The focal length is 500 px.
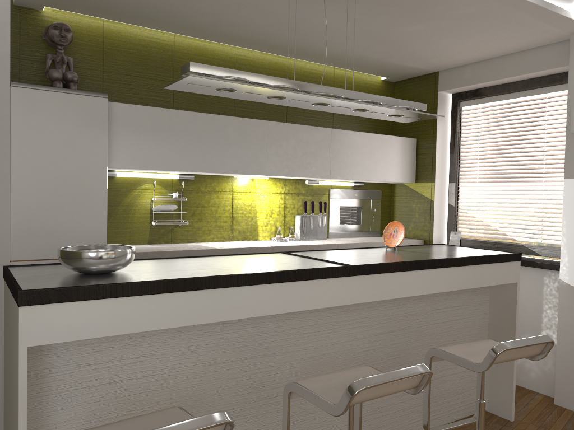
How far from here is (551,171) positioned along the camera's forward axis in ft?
13.0

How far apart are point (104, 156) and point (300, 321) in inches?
63.2

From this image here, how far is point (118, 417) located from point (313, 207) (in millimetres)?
2662

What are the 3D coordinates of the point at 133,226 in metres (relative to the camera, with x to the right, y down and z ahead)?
(-1.14, 0.09, 3.69)

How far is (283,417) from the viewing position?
2.02 metres

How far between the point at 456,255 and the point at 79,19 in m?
2.97

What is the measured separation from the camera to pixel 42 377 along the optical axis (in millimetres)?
1913

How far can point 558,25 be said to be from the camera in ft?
11.0

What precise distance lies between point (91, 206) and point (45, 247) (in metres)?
0.35

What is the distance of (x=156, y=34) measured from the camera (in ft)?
12.2

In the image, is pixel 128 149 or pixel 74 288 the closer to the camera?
pixel 74 288

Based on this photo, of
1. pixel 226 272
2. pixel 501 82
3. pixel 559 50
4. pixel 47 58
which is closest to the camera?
pixel 226 272

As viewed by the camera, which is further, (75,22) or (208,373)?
(75,22)

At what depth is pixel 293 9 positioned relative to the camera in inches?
125

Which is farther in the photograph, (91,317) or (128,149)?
(128,149)

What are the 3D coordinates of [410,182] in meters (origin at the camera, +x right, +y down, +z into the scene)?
(1.20, -0.31, 4.81)

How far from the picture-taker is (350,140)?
14.3 ft

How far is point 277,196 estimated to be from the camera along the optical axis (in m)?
4.37

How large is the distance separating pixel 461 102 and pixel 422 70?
18.5 inches

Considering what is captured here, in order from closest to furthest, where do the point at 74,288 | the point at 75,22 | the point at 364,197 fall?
the point at 74,288
the point at 75,22
the point at 364,197

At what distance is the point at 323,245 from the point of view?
13.4ft

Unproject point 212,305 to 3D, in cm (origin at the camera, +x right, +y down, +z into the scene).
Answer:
(-31, 38, 207)

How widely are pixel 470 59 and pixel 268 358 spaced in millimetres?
3121
